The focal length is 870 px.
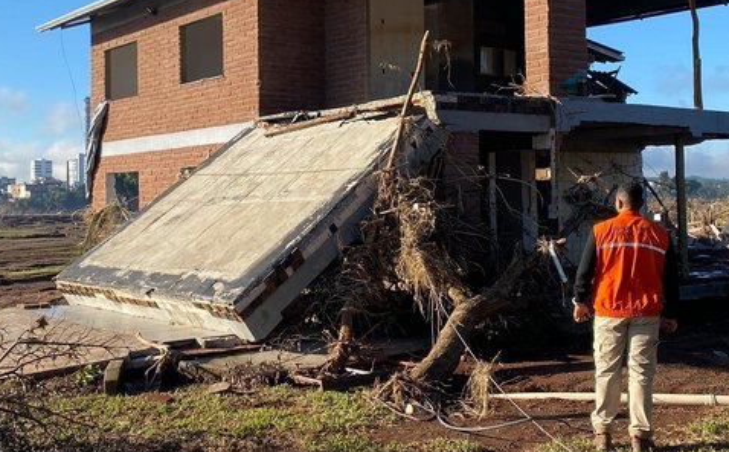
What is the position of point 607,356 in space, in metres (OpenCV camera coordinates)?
(1.66, 0.90, 6.08)

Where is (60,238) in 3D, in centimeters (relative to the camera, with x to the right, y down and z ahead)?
(-1441, 60, 4057)

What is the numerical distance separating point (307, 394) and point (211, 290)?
1.48 meters

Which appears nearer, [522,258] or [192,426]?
[192,426]

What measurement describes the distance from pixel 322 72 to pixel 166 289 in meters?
6.69

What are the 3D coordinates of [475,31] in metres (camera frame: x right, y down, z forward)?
(2.04, -3.62, 16.61)

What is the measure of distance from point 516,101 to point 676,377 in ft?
13.1

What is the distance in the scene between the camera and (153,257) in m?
10.4

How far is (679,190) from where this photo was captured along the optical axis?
50.2 ft

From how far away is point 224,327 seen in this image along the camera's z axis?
28.3 feet

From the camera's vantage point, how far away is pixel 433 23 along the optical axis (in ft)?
54.2

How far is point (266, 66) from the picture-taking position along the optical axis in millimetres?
14156

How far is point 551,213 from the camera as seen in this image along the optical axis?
35.7 ft

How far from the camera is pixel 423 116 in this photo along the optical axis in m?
9.94

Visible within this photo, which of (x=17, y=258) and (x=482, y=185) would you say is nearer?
(x=482, y=185)

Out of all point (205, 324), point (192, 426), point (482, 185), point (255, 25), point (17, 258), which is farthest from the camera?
point (17, 258)

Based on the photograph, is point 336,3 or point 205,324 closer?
point 205,324

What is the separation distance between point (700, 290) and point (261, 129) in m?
6.86

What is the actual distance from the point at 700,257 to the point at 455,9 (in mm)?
7600

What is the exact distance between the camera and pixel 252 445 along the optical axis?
627cm

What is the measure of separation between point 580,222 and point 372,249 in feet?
8.29

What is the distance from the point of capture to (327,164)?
10.2 m

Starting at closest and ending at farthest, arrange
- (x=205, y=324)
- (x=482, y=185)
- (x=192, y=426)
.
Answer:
(x=192, y=426) → (x=205, y=324) → (x=482, y=185)
